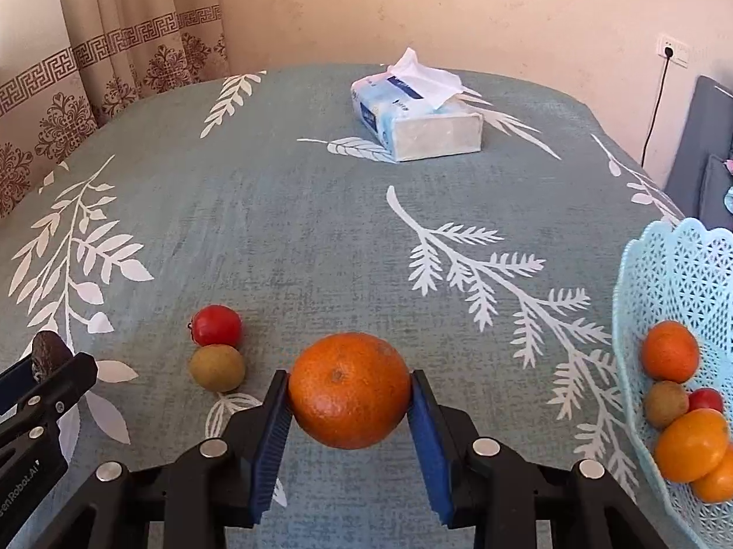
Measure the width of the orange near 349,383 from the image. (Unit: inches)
Maybe 1.5 inches.
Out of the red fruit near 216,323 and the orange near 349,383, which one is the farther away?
The red fruit sits farther back.
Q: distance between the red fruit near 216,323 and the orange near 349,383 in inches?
I get 4.1 inches.
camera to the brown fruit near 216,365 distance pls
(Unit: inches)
It's roughly 6.4 inches from the lens.
